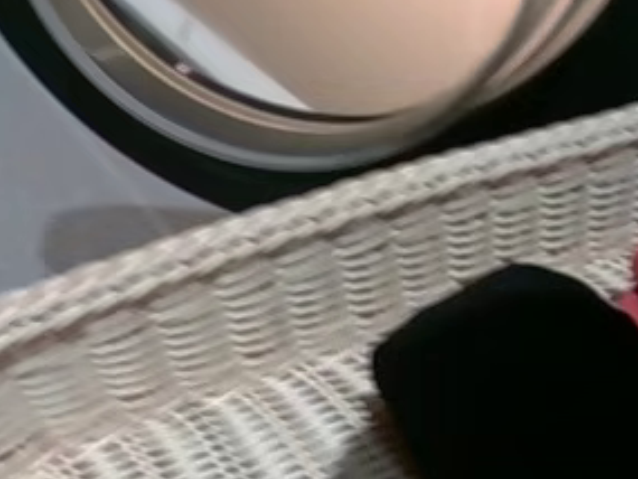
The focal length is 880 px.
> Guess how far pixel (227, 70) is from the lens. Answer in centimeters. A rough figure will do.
44 centimeters.
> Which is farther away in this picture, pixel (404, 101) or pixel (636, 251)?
Pixel (404, 101).
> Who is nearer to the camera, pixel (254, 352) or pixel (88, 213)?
Pixel (254, 352).
